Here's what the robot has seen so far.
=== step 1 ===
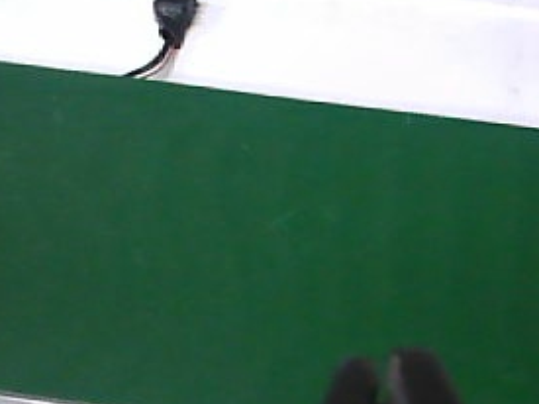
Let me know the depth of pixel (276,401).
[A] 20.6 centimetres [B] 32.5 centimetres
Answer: B
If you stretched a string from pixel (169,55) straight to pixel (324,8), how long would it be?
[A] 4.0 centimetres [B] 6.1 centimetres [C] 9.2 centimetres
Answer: C
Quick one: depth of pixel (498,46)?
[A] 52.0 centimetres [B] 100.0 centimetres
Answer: A
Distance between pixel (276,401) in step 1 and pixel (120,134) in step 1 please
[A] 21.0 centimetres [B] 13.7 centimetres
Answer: B
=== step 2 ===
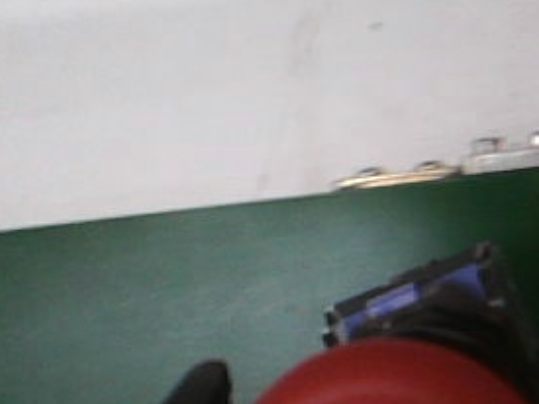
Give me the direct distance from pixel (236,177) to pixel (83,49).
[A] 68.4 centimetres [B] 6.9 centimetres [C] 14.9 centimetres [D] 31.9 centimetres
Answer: B
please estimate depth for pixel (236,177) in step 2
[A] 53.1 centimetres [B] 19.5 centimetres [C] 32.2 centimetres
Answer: C
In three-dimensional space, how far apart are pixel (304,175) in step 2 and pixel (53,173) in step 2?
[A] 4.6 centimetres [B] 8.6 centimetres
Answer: B
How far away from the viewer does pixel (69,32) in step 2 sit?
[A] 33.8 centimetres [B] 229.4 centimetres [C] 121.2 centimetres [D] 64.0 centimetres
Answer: A
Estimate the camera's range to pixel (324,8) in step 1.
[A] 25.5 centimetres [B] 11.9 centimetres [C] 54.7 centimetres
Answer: C
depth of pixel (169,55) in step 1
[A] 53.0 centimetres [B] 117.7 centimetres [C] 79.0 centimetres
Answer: A
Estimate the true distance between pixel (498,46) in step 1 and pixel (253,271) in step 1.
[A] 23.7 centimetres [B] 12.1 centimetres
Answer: A
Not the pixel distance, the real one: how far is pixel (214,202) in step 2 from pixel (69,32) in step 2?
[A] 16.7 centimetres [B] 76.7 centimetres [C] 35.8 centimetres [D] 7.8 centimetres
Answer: D
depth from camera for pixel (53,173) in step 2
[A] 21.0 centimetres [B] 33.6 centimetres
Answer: B
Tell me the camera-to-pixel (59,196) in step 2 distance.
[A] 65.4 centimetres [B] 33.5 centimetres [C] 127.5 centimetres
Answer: B
